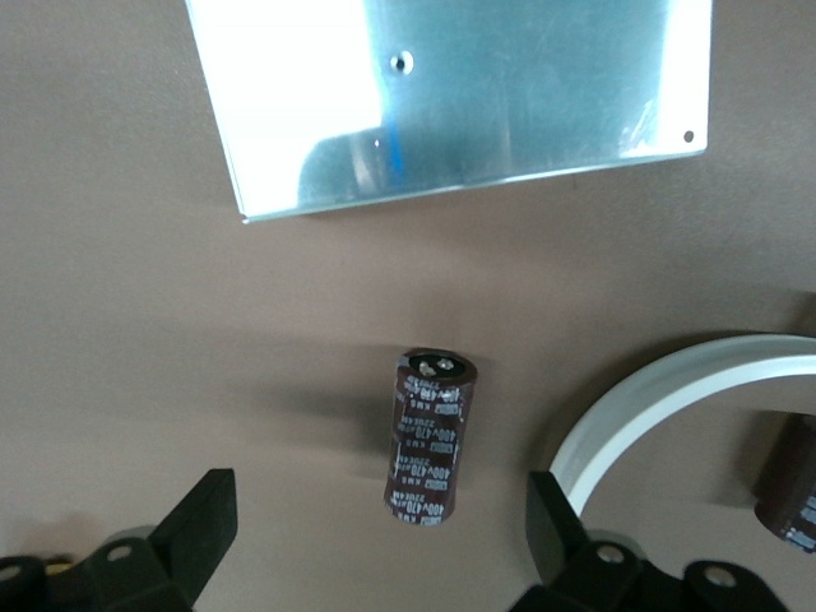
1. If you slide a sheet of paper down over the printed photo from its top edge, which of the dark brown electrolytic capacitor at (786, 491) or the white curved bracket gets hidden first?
the white curved bracket
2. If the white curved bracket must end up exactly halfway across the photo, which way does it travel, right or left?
left
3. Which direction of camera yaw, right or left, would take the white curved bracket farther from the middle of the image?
left
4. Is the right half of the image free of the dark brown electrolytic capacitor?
no
